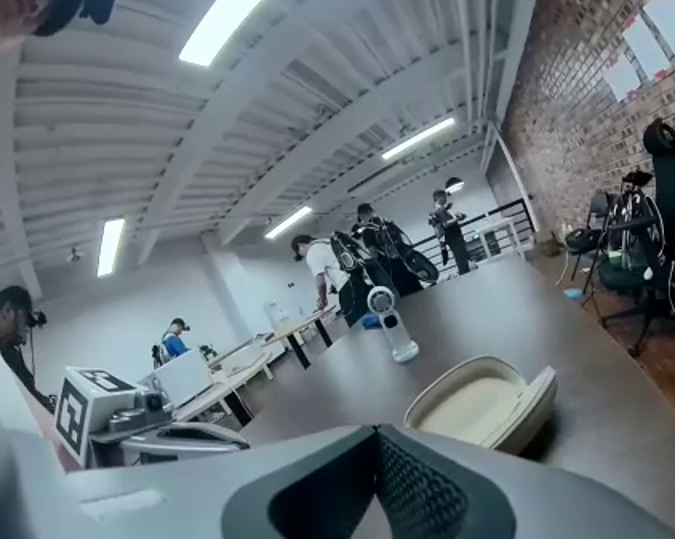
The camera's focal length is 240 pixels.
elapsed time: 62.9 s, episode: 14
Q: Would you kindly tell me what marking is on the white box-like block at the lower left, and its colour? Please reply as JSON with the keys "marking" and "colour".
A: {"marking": "square fiducial-style pattern", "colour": "black"}
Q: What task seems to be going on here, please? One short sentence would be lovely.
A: The gripper seems to be being used to handle the objects on the table, though the exact task isn't clear.
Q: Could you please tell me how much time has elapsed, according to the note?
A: 62.9 seconds
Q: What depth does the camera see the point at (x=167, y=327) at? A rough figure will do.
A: 3.7 m
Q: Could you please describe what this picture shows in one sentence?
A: A tilted wide-angle view of a room with white walls, a brick wall and a beamed ceiling, where several people stand at tables and a few objects, including a cream-coloured open container and a white handheld device, rest on a dark tabletop.
